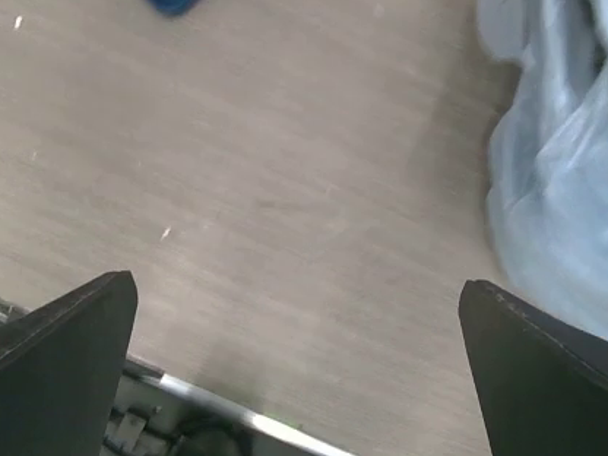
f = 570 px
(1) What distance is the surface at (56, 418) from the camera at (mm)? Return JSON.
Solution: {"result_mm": 104}
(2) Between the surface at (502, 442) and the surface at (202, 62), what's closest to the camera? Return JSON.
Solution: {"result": "surface at (502, 442)"}
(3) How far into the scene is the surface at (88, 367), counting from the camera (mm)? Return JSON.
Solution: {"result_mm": 119}
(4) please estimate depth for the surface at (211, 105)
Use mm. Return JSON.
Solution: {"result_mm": 426}
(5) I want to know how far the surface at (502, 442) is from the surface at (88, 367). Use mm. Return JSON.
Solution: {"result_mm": 87}
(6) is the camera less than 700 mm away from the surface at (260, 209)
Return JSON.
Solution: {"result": true}
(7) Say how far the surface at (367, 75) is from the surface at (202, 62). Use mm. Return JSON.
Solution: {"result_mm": 125}
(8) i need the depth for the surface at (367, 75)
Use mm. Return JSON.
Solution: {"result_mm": 434}
